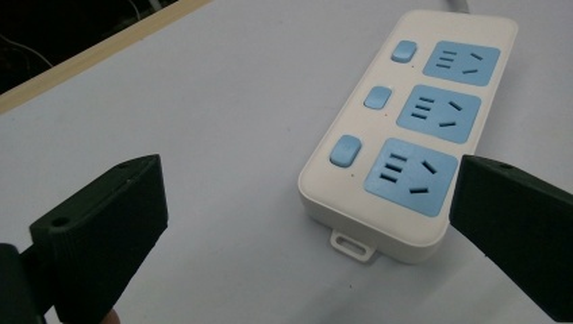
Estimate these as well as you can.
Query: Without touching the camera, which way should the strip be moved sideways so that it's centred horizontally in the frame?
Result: left
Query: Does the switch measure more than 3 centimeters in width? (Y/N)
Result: N
